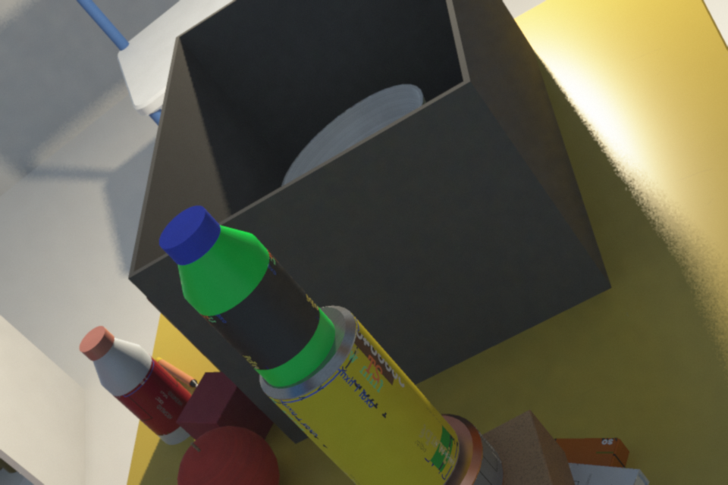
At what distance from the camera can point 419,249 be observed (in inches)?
34.75

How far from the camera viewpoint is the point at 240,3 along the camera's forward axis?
118.4cm

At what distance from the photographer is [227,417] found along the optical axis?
100.1 cm

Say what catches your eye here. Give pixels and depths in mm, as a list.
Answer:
- pen (177, 373): 1173 mm

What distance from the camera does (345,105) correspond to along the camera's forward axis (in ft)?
4.132

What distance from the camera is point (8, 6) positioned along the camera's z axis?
371.3 centimetres

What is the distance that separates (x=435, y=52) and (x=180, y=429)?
1.527 ft

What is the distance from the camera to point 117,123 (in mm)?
3812

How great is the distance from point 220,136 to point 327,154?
112 mm

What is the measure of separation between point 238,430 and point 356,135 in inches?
14.97

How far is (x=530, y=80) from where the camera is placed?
108.5cm

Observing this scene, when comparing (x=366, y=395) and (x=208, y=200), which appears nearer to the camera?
(x=366, y=395)

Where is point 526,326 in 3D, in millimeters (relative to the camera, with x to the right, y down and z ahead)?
(129, 67, 932)

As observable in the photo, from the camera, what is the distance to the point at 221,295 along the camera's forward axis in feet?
1.974

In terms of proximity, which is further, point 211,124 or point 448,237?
point 211,124

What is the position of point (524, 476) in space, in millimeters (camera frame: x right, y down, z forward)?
(98, 143, 717)

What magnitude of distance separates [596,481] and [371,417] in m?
0.181
